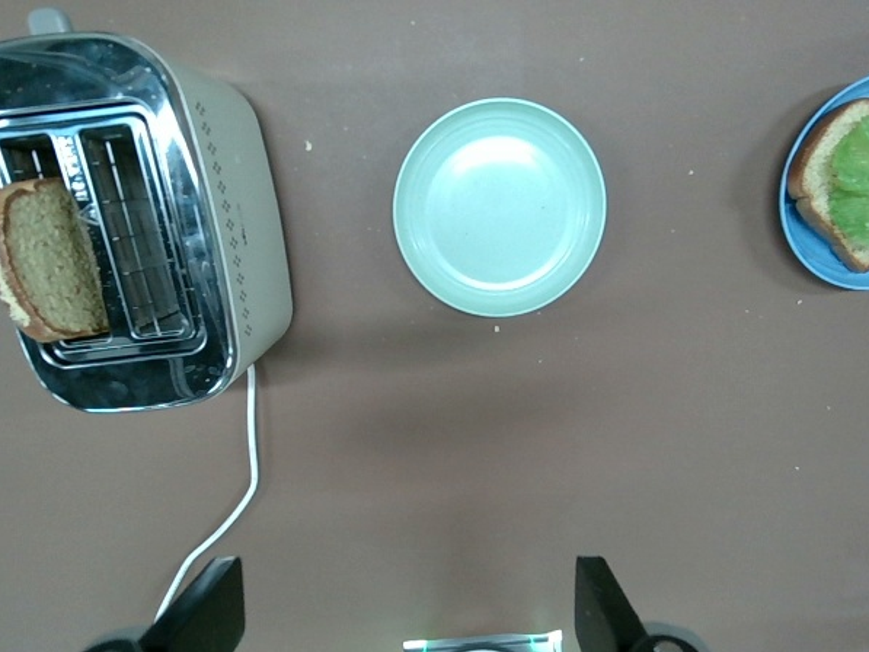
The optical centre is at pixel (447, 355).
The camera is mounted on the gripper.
[request] What is the vector from the point where the gripper's fingertips close together to the slice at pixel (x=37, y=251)? Camera axes: x right, y down, z forward. Unit: centimetres.
[reply] [-25.1, -12.9, 19.1]
[request] Estimate the position of the toaster with respect to the gripper's fingertips: three numbers x, y, z in centimetres, camera axes x right, y down, z forward.
[reply] [-17.6, -19.4, 19.4]
